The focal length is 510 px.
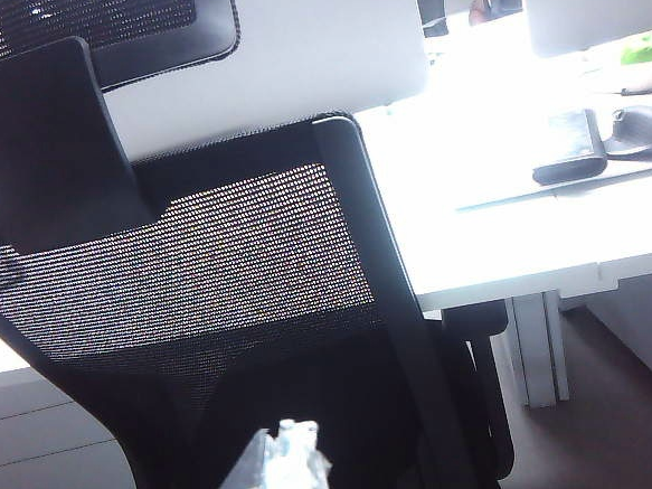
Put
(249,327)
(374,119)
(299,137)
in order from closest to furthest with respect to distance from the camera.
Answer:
(299,137)
(249,327)
(374,119)

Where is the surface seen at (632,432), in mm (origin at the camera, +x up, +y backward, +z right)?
(-442, -1210, 722)

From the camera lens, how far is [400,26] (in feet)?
3.522

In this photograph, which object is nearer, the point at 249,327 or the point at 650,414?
the point at 249,327

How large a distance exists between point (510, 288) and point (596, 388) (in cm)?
100.6

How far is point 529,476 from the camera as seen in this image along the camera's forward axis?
1.202 meters

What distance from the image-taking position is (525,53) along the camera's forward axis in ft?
3.925

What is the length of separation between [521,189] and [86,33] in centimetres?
53.0

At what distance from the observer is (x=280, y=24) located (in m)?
1.071

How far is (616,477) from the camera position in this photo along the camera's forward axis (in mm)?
1134

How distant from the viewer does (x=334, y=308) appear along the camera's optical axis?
484mm

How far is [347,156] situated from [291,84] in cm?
81.0

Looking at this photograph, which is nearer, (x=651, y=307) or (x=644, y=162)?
(x=644, y=162)

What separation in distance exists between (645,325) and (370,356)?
3.451 ft

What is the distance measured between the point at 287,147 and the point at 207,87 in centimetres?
84.2

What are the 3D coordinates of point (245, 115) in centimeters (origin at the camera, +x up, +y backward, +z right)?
(29.7, -117.0, -18.6)

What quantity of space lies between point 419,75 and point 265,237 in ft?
2.720

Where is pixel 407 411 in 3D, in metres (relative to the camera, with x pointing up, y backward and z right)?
(-0.183, -0.562, 0.090)

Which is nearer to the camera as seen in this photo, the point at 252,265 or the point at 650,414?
the point at 252,265

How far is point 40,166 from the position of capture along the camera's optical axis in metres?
0.376

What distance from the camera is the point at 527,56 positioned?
1.181 meters

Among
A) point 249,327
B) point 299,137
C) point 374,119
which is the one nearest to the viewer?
point 299,137

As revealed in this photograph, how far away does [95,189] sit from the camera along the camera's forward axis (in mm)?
382
